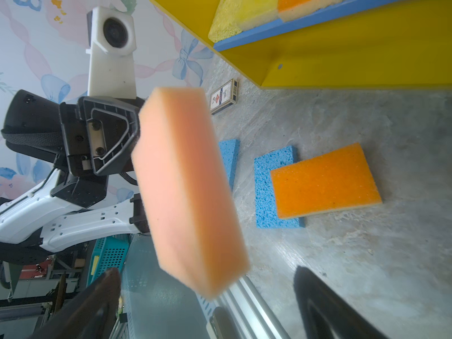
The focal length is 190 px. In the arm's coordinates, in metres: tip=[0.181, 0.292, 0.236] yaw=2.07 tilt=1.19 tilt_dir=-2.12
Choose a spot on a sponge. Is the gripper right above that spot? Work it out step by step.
Sponge: at (184, 188)
Spot straight below the gripper: (204, 278)
Offset right in the image ≈ 0.011 m (measured parallel to the ground, though from here the point appears left of the landing spot)
Offset up in the image ≈ 0.036 m
Image right, in the arm's axes = (cos(yaw), sin(yaw)) = (cos(2.07), sin(2.07)) = (-0.479, 0.878)
Image up, in the arm's axes = (-sin(yaw), cos(yaw)) = (-0.878, -0.479)
Move = offset right × image right + offset up × image up = 0.011 × (-0.479, 0.878) + 0.036 × (-0.878, -0.479) = (-0.037, -0.008) m
Target = tip + move = (0.181, 0.292) + (-0.037, -0.008) = (0.144, 0.284) m
Length of the move = √((-0.037)² + (-0.008)²) = 0.038 m
Lined up (within 0.02 m)? 0.038 ≥ 0.02, so no
